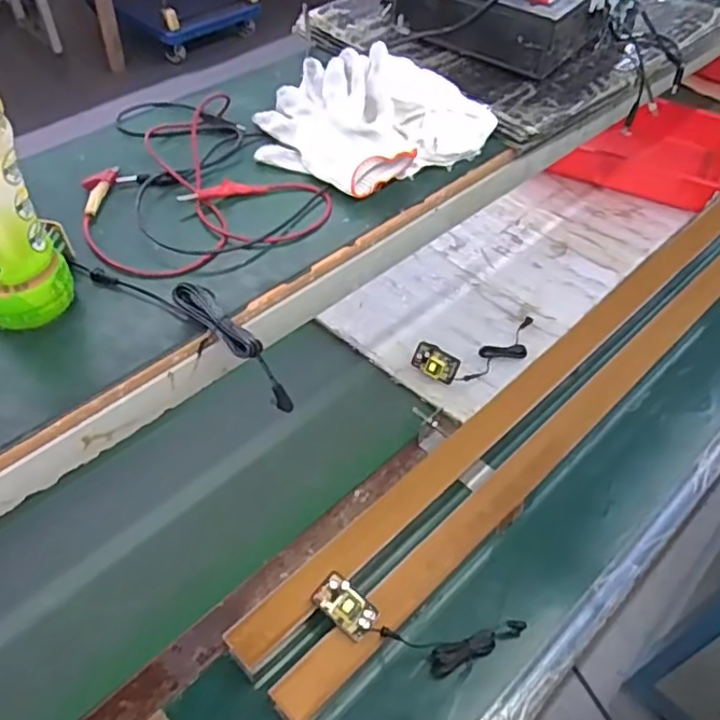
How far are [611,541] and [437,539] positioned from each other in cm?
24.6

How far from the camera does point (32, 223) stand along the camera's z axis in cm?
44.3

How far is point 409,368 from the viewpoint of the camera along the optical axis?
1.06m

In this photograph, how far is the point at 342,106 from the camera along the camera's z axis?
65.2 centimetres

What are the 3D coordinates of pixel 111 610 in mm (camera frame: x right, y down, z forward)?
(-316, 319, 825)

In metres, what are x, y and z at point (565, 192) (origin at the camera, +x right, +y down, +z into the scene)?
(0.442, -0.361, 1.393)

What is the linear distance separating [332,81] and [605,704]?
1494mm

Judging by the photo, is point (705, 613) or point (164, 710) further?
point (705, 613)

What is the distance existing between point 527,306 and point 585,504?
0.38 m

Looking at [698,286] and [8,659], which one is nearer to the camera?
[8,659]

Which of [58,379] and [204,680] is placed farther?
[204,680]

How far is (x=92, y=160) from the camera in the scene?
0.64 meters

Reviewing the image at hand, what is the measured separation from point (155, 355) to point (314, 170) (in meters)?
0.24

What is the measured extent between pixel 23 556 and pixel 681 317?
1.06 metres

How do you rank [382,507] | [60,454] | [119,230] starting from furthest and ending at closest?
[382,507] > [119,230] > [60,454]

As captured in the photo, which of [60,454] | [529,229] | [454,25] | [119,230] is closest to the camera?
[60,454]

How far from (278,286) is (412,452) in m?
0.50

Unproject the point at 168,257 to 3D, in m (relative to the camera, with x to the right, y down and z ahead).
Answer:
(-0.163, -0.088, 0.551)

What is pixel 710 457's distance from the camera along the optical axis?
0.95 meters

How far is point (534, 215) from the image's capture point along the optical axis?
1342 millimetres

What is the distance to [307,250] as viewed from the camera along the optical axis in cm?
55.2

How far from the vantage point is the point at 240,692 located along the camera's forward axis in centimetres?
74.2

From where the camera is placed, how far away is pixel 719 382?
1.07 metres
